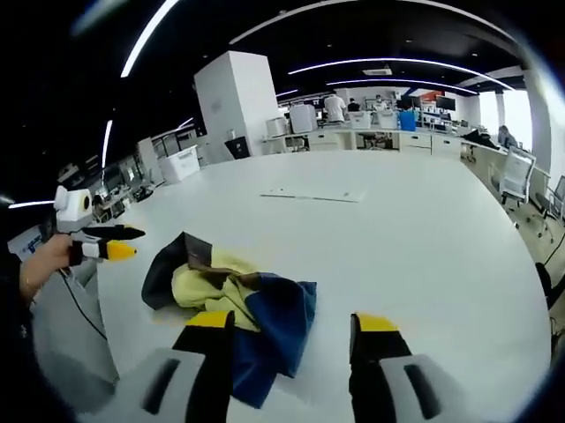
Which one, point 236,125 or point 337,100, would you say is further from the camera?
point 337,100

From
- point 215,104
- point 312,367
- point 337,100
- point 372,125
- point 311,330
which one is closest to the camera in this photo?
point 312,367

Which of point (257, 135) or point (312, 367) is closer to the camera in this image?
point (312, 367)

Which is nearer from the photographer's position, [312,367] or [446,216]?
[312,367]

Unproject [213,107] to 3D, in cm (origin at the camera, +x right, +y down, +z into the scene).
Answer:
(-131.3, -204.1, 250.3)

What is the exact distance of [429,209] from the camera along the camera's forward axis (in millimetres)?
330

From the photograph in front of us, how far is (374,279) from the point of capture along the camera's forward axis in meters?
0.23

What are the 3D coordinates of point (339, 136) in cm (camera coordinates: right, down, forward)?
(63.5, -117.0, 212.6)

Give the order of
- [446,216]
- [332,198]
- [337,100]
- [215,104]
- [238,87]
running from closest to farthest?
[446,216], [332,198], [238,87], [215,104], [337,100]

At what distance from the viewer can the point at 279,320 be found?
0.510ft

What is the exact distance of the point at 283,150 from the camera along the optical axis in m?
2.99

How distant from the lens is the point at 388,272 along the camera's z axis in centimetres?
22.7

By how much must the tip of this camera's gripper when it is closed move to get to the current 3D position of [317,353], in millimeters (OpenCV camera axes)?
(17, 77, 32)

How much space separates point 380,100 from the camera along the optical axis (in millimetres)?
4362

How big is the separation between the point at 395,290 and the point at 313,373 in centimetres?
14.2

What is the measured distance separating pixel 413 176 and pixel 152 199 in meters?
1.45

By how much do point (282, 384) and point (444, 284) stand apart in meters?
0.24

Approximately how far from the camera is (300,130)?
223.0cm

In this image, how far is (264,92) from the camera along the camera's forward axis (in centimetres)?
257.7

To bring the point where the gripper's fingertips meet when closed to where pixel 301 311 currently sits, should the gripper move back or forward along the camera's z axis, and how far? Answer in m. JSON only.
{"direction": "forward", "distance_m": 0.031}

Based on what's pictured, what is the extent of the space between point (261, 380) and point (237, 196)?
1.811ft

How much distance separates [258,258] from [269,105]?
3289mm

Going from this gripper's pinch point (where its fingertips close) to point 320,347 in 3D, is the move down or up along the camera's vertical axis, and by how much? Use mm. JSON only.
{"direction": "down", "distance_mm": 72}

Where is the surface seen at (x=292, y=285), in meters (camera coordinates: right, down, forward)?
(0.003, 0.056, 0.173)

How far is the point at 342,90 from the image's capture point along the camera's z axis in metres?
4.97

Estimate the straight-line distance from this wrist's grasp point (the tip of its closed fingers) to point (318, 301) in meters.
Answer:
0.10

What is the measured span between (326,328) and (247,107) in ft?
10.03
